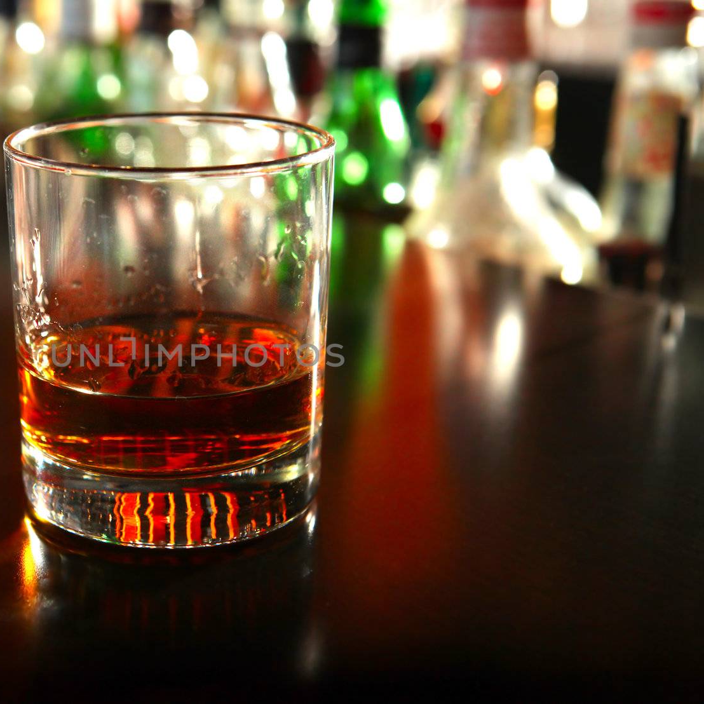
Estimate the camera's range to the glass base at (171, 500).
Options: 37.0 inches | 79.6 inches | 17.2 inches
17.2 inches

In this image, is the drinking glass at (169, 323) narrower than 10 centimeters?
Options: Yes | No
Yes

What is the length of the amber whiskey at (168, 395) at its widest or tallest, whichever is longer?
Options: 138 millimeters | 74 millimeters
74 millimeters

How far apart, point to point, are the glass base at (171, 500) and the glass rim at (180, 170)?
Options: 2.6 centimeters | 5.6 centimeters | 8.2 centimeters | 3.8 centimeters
8.2 centimeters

